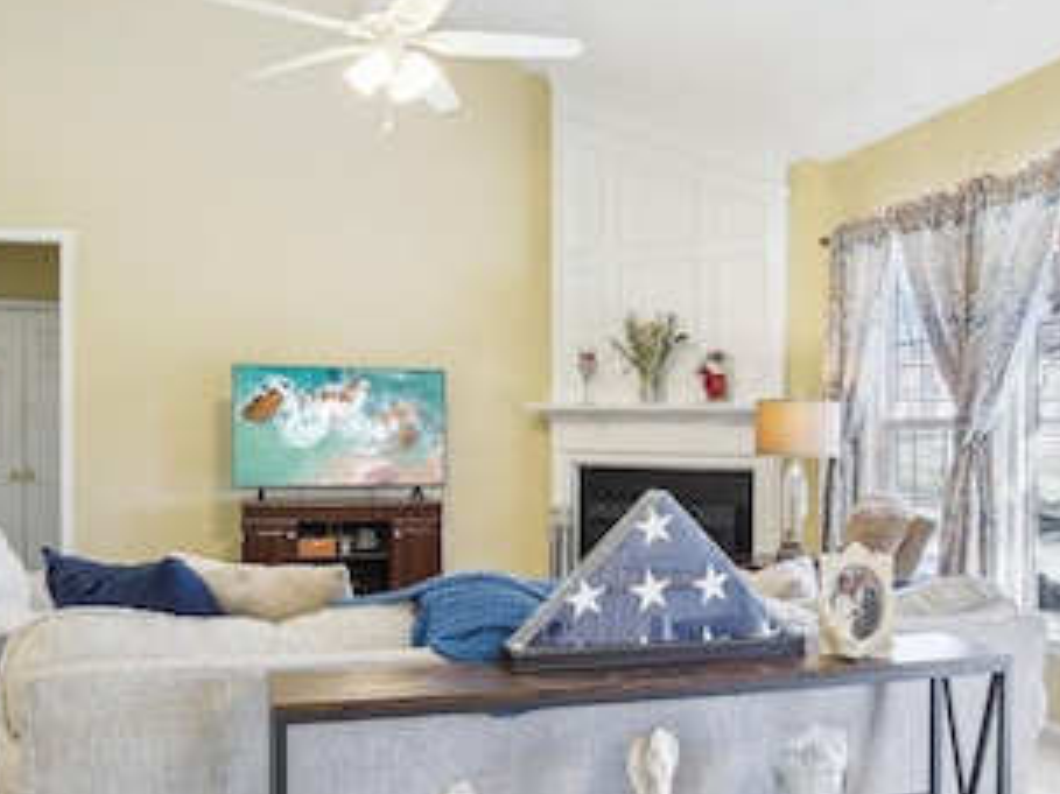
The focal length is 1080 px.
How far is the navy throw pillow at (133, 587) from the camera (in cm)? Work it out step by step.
Edge pixels: (45, 579), (212, 588)
Physical span ≈ 37.5 cm
Span in the image = √((212 − 45)² + (588 − 579)²) = 167 px
Depth = focal length × physical span ÷ span in the image = 1080 × 37.5 ÷ 167 = 242.5 cm
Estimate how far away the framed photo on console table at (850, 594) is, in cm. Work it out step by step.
Edge pixels: (854, 544), (854, 659)
Physical span ≈ 23.5 cm
Span in the image = 659 − 544 = 115 px
Depth = focal length × physical span ÷ span in the image = 1080 × 23.5 ÷ 115 = 220.7 cm
